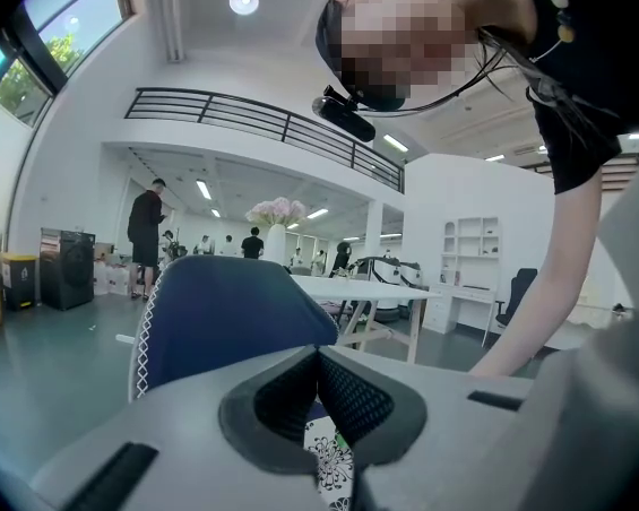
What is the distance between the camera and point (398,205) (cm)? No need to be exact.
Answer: 366 cm
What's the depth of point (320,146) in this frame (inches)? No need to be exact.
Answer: 118 in
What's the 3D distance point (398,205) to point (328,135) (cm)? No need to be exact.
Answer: 213 cm
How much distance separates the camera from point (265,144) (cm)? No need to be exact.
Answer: 235 cm
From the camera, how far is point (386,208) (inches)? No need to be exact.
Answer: 146 in
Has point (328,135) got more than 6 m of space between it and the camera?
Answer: No
